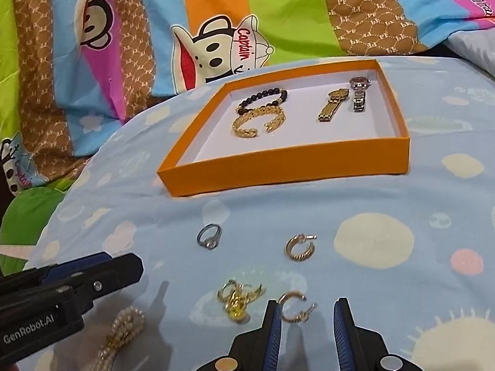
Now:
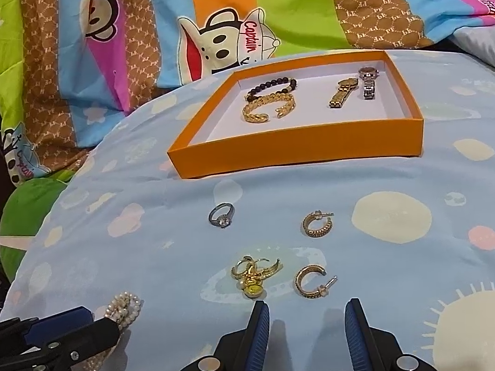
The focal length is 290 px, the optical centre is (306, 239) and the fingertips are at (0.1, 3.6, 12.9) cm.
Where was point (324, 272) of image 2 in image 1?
[304, 298]
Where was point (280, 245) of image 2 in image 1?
[264, 269]
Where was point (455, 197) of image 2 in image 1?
[440, 218]
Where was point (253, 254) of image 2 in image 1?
[238, 278]
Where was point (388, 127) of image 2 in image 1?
[374, 145]
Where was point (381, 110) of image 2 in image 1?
[370, 123]
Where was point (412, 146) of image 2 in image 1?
[398, 164]
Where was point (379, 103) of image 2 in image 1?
[368, 116]
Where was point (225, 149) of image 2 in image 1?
[213, 168]
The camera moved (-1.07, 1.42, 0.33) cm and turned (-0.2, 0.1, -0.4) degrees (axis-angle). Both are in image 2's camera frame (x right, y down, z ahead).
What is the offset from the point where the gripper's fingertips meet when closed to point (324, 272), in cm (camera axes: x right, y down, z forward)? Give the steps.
Same point in image 1: (304, 298)
Lens distortion: small
Without the rotation = (304, 298) rotated by (0.2, -0.1, 0.4) degrees = (303, 297)
Disparity in y = 297 - 272 = 25 px
Pixels from centre = 297 - 239 = 58 px
Depth = (focal length × move down - pixels from centre × move ahead) / disparity = (290 × 1.42 - 58 × 0.33) / 25 = (411.8 - 19.14) / 25 = 392.66 / 25 = 15.7 cm
Right of the camera = (x - centre x) × depth / focal length = (324 - 306) × 15.7 / 290 = 1.0 cm
Down from the camera = (y - centre y) × depth / focal length = (272 - 239) × 15.7 / 290 = 1.8 cm
From the fingertips = (right, down, depth) - fingertips = (1.0, 1.8, 15.7) - (0.1, 3.6, 12.9) = (0.9, -1.8, 2.8) cm
Between the fingers? no
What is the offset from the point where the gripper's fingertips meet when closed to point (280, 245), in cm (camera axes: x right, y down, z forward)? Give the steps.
Same point in image 1: (264, 269)
Lens distortion: small
Without the rotation = (264, 269) rotated by (0.2, -0.1, 0.4) degrees = (263, 268)
Disparity in y = 268 - 245 = 23 px
Pixels from centre = 268 - 239 = 29 px
Depth = (focal length × move down - pixels from centre × move ahead) / disparity = (290 × 1.42 - 29 × 0.33) / 23 = (411.8 - 9.57) / 23 = 402.23 / 23 = 17.5 cm
Right of the camera = (x - centre x) × depth / focal length = (280 - 306) × 17.5 / 290 = -1.6 cm
Down from the camera = (y - centre y) × depth / focal length = (245 - 239) × 17.5 / 290 = 0.4 cm
From the fingertips = (right, down, depth) - fingertips = (-1.6, 0.4, 17.5) - (0.1, 3.6, 12.9) = (-1.7, -3.2, 4.6) cm
Between the fingers? no
